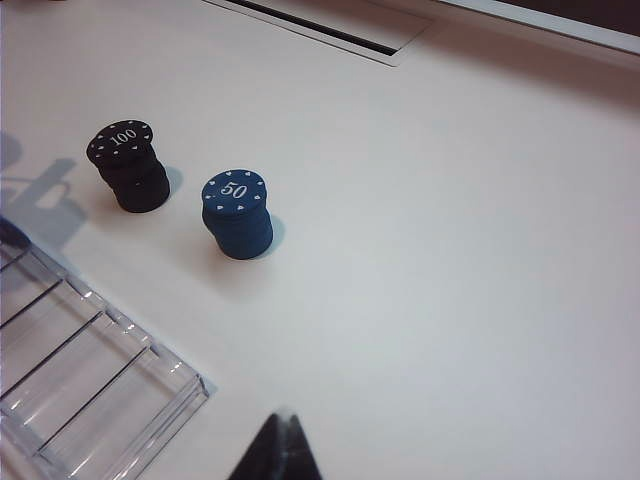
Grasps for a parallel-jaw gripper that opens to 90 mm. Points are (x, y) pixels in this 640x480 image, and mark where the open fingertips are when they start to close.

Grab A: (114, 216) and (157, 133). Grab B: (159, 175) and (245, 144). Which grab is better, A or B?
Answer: A

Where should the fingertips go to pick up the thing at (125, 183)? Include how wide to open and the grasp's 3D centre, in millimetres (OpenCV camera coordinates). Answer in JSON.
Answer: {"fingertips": [[88, 189], [179, 155]], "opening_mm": 66, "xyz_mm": [-138, -48, 331]}

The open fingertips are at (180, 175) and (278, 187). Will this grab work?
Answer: No

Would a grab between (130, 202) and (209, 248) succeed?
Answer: No

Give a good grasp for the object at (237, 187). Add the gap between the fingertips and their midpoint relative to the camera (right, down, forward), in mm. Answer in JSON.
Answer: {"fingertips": [[191, 237], [287, 212]], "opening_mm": 64, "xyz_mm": [-56, -9, 297]}

